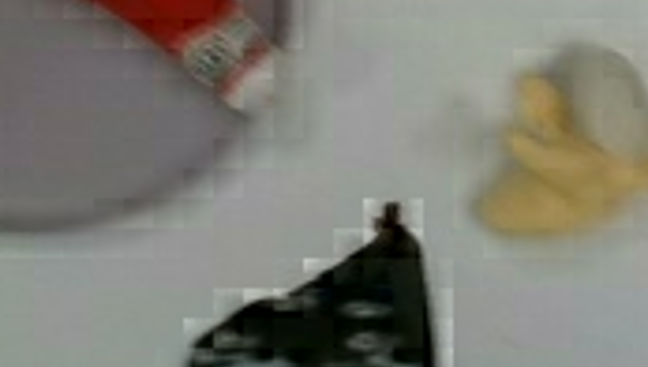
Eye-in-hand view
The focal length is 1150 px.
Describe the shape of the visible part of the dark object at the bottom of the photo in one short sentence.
It looks roughly triangular, rising to a narrow tip.
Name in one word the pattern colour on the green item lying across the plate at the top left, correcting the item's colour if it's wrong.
Red
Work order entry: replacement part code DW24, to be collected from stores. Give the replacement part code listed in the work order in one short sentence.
The replacement part code is DW24.
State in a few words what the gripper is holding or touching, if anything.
Nothing that can be seen
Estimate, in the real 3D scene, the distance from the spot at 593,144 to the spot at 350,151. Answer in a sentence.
The real-world distance between the spot at 593,144 and the spot at 350,151 is approximately 12.0 centimeters.
